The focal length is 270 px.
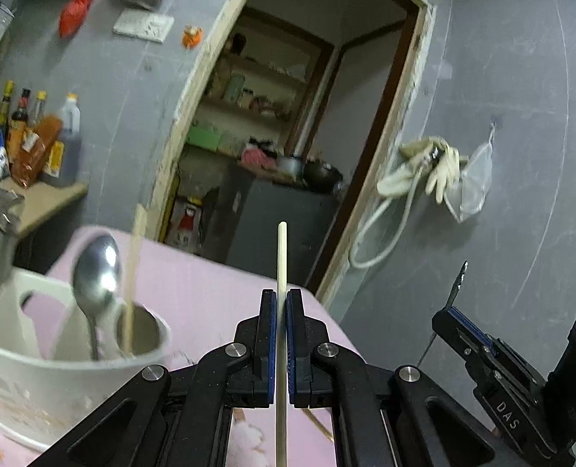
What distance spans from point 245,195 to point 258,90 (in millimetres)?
1189

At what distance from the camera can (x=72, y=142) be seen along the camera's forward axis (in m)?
0.491

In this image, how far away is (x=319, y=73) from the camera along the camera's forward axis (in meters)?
1.850

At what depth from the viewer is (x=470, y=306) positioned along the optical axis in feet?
2.020

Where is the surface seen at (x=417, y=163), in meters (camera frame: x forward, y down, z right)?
(0.808, -0.235, 0.441)

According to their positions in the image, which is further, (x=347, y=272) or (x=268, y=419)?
(x=347, y=272)

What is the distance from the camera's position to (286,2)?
1.511 metres

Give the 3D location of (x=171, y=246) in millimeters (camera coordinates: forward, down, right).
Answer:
(1683, 90, -785)

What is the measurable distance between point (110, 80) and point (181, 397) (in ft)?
2.665

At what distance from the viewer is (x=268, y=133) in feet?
6.685

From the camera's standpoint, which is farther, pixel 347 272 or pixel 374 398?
pixel 347 272

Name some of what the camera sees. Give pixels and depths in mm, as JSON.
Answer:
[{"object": "table", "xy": [207, 284], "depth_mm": 416}]

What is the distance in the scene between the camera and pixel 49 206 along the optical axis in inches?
15.94

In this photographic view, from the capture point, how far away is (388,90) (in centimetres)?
93.0

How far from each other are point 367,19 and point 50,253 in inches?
86.35

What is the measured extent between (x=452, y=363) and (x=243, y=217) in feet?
3.329

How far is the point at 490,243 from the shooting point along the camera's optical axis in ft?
1.973

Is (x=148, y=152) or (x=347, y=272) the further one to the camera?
(x=347, y=272)
